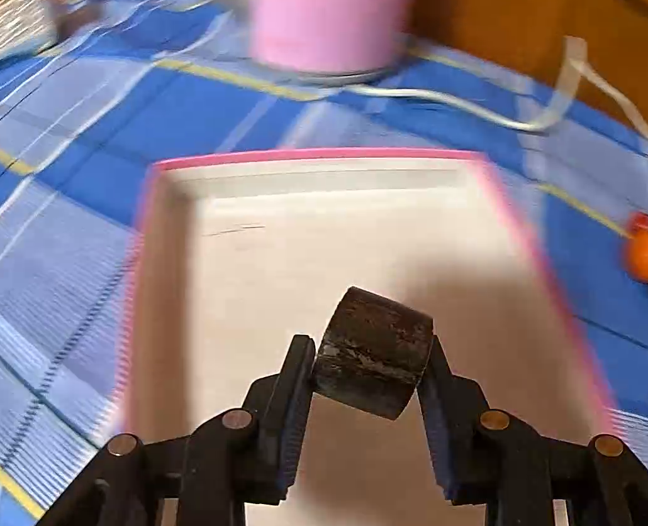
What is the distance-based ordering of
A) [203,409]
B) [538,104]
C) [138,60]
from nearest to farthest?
1. [203,409]
2. [138,60]
3. [538,104]

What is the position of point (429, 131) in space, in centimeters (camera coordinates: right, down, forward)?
(7.7, -9.7, 26.6)

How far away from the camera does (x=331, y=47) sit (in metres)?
0.261

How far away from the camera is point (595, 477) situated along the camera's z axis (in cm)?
5.2

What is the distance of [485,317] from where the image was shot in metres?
0.180

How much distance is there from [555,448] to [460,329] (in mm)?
111

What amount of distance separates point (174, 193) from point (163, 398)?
0.106 m

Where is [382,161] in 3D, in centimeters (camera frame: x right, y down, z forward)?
(3.2, -5.5, 20.4)

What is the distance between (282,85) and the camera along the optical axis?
0.921 ft

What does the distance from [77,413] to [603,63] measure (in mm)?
565

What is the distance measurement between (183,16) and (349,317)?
0.447 metres

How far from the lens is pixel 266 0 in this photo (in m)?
0.239

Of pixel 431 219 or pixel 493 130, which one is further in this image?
pixel 493 130

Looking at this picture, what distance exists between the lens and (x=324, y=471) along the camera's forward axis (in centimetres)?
13.5

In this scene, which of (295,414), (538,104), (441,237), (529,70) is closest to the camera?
(295,414)

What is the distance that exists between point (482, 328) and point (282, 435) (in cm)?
13.3

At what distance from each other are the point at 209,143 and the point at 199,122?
27mm

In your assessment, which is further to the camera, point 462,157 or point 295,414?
point 462,157

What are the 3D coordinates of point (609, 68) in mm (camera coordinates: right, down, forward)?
(337, -232, 324)

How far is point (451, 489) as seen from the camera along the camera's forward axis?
63 mm

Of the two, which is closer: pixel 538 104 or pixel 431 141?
pixel 431 141

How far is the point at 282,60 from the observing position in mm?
274

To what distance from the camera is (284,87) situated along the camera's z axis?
279 millimetres
